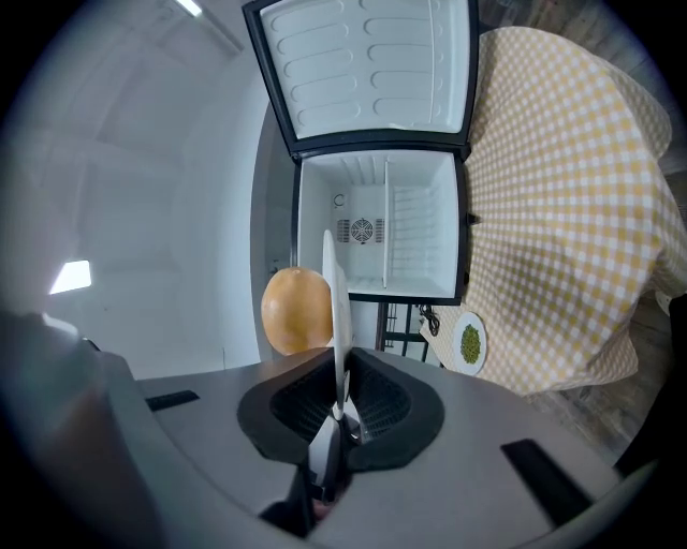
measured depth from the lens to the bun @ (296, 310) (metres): 0.11
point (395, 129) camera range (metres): 0.29
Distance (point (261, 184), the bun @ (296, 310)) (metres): 1.78
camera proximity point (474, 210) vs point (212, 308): point (474, 210)
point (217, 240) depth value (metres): 1.49
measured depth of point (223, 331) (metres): 1.63
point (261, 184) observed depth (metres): 1.42
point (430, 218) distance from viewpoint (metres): 0.53
